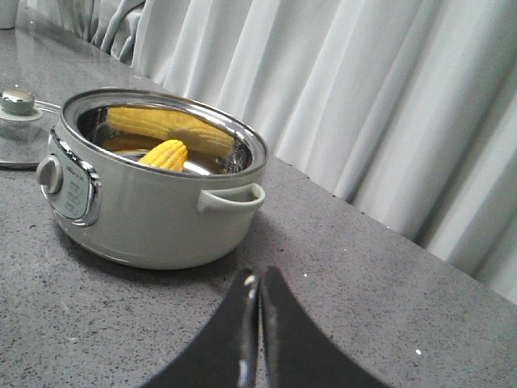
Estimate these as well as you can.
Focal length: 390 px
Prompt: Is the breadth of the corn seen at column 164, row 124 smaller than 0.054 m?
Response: yes

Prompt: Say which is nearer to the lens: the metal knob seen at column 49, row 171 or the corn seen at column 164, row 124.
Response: the metal knob

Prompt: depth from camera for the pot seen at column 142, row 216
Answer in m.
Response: Somewhere near 0.377 m.

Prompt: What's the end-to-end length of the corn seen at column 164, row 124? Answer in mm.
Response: close to 161 mm

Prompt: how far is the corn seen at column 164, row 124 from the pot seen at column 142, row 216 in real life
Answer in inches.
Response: My estimate is 8.0 in.

